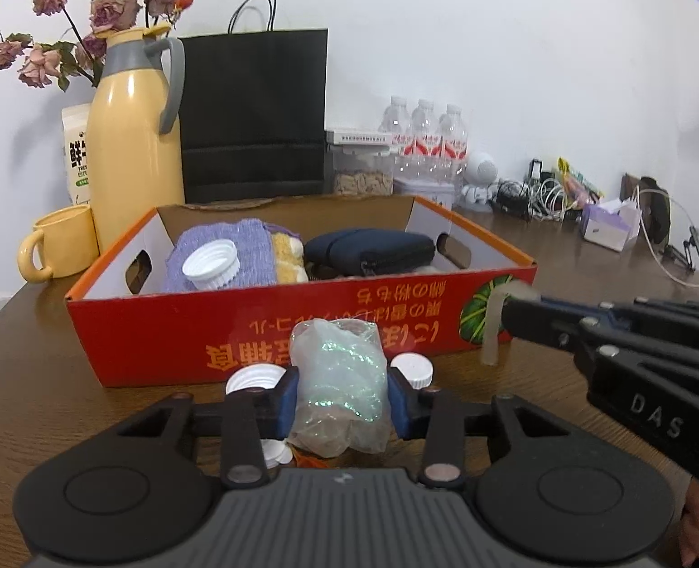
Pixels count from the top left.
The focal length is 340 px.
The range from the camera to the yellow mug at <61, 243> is 311 mm.
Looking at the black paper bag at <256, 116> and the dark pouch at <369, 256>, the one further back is the black paper bag.
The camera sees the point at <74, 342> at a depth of 221 mm.
